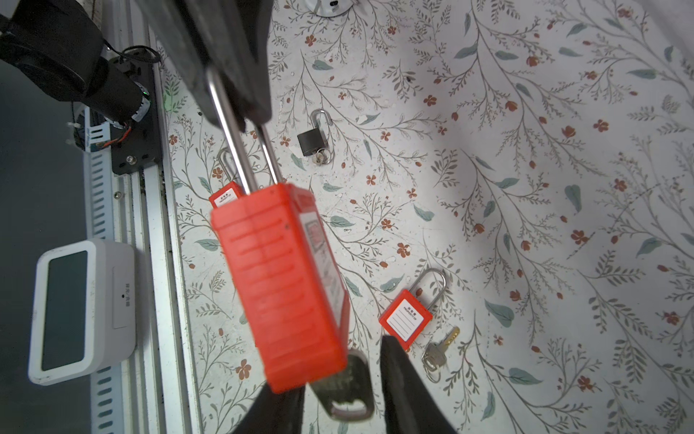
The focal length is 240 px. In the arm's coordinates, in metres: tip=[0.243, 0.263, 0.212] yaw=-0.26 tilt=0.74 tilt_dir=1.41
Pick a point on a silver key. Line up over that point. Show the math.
Silver key: pixel (435, 354)
Going straight down, the gripper lands at: (342, 348)
Gap right in the picture ≈ 0.083 m
Gap up in the picture ≈ -0.048 m
Picture right, in the arm's axes = (cos(yaw), sin(yaw)) = (cos(-0.26), sin(-0.26)) = (0.966, -0.257)
Picture up, in the arm's axes = (-sin(yaw), cos(yaw)) = (0.257, 0.966)
Move = gap right * picture right + gap up * picture up = 0.083 * (0.966, -0.257) + (-0.048) * (0.257, 0.966) = (0.068, -0.068) m
New position = tip + move = (0.243, 0.263) + (0.068, -0.068) = (0.311, 0.195) m
Distance to move = sqrt(0.068^2 + (-0.068)^2) = 0.096 m
Lined up already (within 0.02 m)? 0.096 >= 0.02, so no
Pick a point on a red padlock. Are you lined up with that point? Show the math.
Red padlock: pixel (406, 317)
Going straight down, the gripper lands at: (342, 348)
Gap right in the picture ≈ 0.053 m
Gap up in the picture ≈ -0.011 m (measured in the arm's xy plane; from this camera angle, the point appears above the landing spot)
Picture right, in the arm's axes = (cos(yaw), sin(yaw)) = (cos(-0.26), sin(-0.26)) = (0.966, -0.257)
Picture up, in the arm's axes = (-sin(yaw), cos(yaw)) = (0.257, 0.966)
Move = gap right * picture right + gap up * picture up = 0.053 * (0.966, -0.257) + (-0.011) * (0.257, 0.966) = (0.048, -0.024) m
New position = tip + move = (0.243, 0.263) + (0.048, -0.024) = (0.291, 0.239) m
Distance to move = sqrt(0.048^2 + (-0.024)^2) = 0.054 m
Lined up (within 0.02 m)? 0.054 >= 0.02, so no
